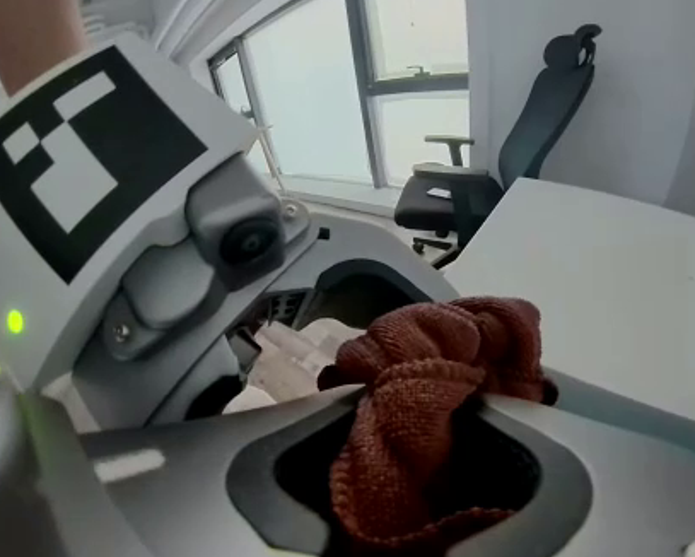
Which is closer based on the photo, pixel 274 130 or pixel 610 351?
pixel 610 351

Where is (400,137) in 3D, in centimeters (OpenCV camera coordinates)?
(37.4, -109.8, 180.9)

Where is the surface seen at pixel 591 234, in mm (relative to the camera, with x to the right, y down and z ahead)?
(238, -41, 180)

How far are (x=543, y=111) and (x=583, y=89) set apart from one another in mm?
220

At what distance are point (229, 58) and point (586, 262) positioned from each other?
4.054 m

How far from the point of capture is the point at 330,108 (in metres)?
2.108

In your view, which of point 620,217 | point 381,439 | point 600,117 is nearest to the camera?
point 381,439

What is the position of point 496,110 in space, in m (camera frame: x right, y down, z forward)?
(0.713, -0.862, 1.001)

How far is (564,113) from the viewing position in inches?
20.38

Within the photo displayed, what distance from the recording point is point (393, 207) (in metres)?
1.915

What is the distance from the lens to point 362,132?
2023mm

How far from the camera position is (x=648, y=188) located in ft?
2.113

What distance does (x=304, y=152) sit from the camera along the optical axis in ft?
8.884

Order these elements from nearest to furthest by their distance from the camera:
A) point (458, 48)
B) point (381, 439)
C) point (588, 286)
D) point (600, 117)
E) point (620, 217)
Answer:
point (381, 439)
point (588, 286)
point (620, 217)
point (600, 117)
point (458, 48)

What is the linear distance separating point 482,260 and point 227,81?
414.0cm

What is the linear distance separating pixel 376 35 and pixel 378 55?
6.07 inches

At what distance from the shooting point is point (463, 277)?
18.9cm

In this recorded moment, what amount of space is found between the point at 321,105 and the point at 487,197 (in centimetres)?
196.0

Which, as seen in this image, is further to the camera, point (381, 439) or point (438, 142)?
point (438, 142)

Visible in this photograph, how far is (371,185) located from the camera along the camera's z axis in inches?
90.58

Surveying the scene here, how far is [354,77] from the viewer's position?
68.89 inches

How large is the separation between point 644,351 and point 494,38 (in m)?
1.447

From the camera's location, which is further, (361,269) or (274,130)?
(274,130)
